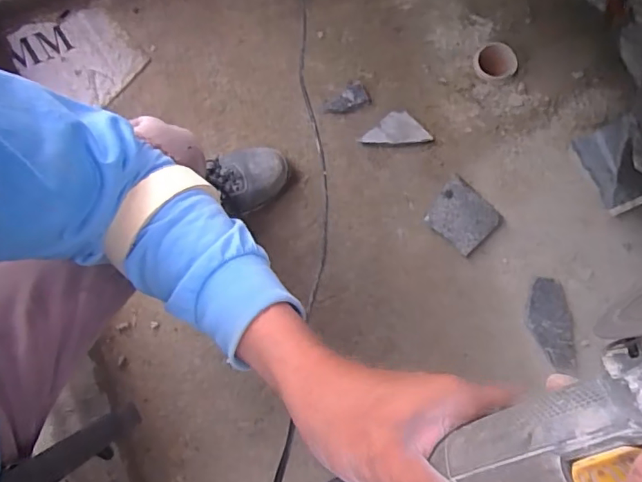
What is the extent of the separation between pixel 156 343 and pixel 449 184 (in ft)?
2.018

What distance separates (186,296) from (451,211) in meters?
0.694

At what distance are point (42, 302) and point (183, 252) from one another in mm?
209

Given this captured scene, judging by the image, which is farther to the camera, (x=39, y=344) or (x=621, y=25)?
(x=621, y=25)

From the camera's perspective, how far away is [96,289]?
465mm

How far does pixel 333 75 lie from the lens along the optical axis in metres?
1.023

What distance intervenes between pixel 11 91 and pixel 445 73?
0.861m

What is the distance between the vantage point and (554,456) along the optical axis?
0.204 meters

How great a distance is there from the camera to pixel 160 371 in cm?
90.5

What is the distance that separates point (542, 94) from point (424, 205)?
1.093ft

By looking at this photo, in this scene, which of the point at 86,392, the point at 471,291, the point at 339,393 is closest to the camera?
the point at 339,393

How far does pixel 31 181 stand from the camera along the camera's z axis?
27.7 centimetres

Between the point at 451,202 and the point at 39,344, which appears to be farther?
the point at 451,202

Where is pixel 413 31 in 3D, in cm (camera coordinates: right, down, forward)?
(19.0, -43.3, 103.6)

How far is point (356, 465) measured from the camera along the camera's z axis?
243mm

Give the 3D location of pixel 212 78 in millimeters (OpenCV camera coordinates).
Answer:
(-224, -335, 1034)

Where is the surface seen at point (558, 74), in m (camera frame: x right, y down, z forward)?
(0.478, -0.335, 1.011)

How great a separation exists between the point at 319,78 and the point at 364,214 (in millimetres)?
300

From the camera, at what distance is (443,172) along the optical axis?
37.85 inches

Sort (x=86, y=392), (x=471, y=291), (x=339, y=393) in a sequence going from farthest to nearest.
(x=471, y=291), (x=86, y=392), (x=339, y=393)

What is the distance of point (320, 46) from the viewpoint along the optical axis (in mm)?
1041

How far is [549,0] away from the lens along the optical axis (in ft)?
3.351

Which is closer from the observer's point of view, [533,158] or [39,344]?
[39,344]
